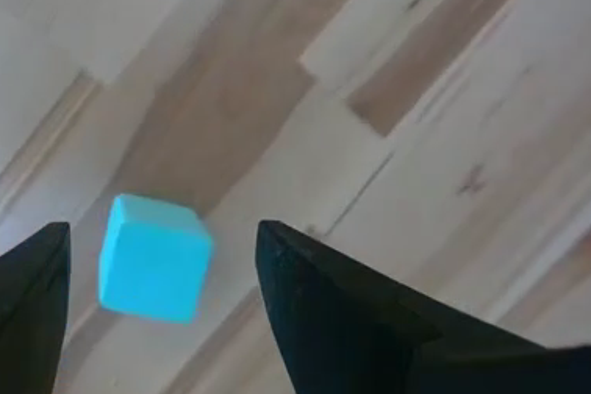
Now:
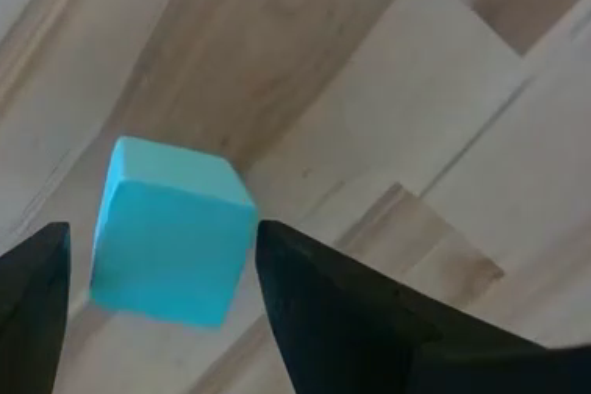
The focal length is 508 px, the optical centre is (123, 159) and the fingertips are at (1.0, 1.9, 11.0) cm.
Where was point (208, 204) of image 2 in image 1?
[181, 239]
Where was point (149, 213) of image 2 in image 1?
[140, 245]
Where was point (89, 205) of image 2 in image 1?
[95, 243]
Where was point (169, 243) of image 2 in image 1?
[156, 263]
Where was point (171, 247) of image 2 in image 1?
[157, 266]
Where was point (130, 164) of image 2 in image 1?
[127, 212]
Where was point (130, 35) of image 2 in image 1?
[124, 126]
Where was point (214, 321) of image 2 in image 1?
[187, 318]
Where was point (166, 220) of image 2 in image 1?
[154, 247]
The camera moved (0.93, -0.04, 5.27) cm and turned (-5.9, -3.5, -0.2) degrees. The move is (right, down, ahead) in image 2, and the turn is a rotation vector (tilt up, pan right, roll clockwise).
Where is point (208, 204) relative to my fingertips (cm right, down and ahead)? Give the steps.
In image 1: (181, 239)
Lens distortion: small
Without the rotation = (181, 239) rotated by (5.9, 3.5, 0.2) degrees = (212, 187)
Disparity in y = 187 - 204 = -17 px
Pixels from centre = 187 - 159 = 28 px
Depth = (focal length * move down - pixels from centre * move ahead) / disparity = (508 * (-0.04) - 28 * 5.27) / (-17) = (-20.32 - 147.56) / (-17) = -167.88 / (-17) = 9.9 cm
Right of the camera = (x - centre x) * depth / focal length = (208 - 123) * 9.9 / 508 = 1.7 cm
Down from the camera = (y - centre y) * depth / focal length = (204 - 159) * 9.9 / 508 = 0.9 cm
Offset = (right, down, depth) - fingertips = (1.7, 0.9, 9.9) - (1.0, 1.9, 11.0) = (0.7, -1.0, -1.1) cm
Between the fingers? maybe
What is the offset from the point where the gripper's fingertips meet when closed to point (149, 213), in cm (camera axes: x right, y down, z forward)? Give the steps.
In image 1: (140, 245)
Lens distortion: small
Without the rotation = (140, 245) rotated by (5.9, 3.5, 0.2) degrees = (171, 192)
Disparity in x = 171 - 149 = 22 px
Pixels from centre = 171 - 123 = 48 px
Depth = (focal length * move right - pixels from centre * move ahead) / disparity = (508 * 0.93 - 48 * 5.27) / 22 = (472.44 - 252.96) / 22 = 219.48 / 22 = 10.0 cm
Right of the camera = (x - centre x) * depth / focal length = (149 - 123) * 10.0 / 508 = 0.5 cm
Down from the camera = (y - centre y) * depth / focal length = (213 - 159) * 10.0 / 508 = 1.1 cm
Offset = (right, down, depth) - fingertips = (0.5, 1.1, 10.0) - (1.0, 1.9, 11.0) = (-0.5, -0.8, -1.0) cm
Between the fingers? maybe
